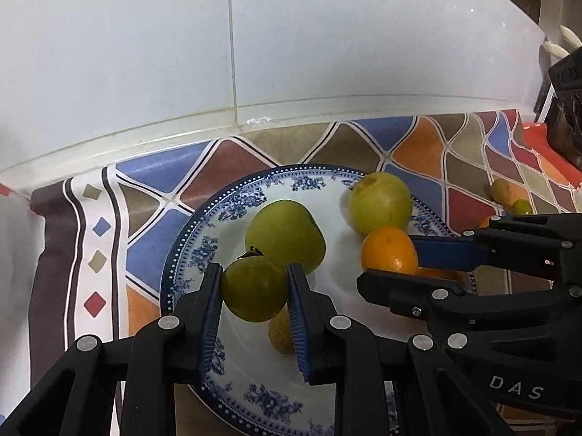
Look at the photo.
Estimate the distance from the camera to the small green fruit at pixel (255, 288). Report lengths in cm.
9.9

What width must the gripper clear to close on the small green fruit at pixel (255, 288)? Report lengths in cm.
2.7

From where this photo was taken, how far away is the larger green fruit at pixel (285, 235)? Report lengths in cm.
15.1

